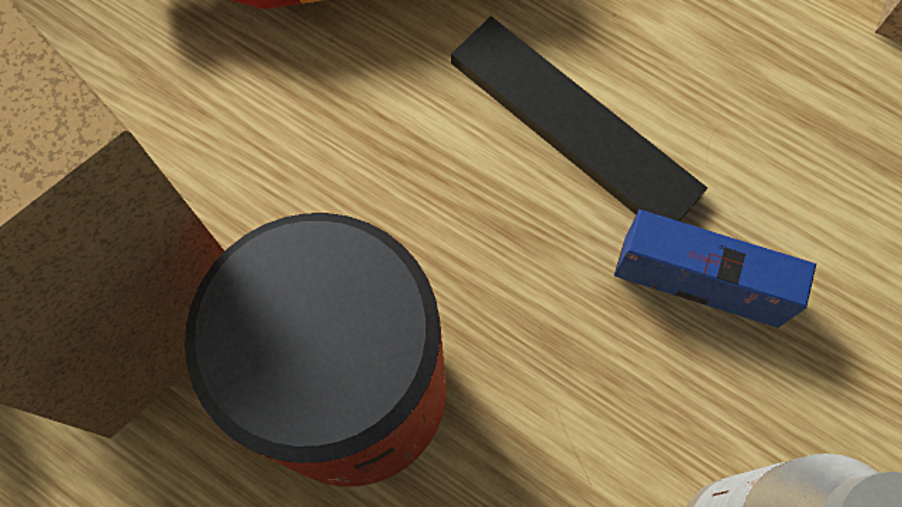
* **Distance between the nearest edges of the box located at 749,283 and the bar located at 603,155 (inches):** 0.2
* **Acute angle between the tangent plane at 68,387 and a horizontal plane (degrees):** 90
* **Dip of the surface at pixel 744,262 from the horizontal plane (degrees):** 0
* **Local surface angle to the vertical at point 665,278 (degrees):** 0
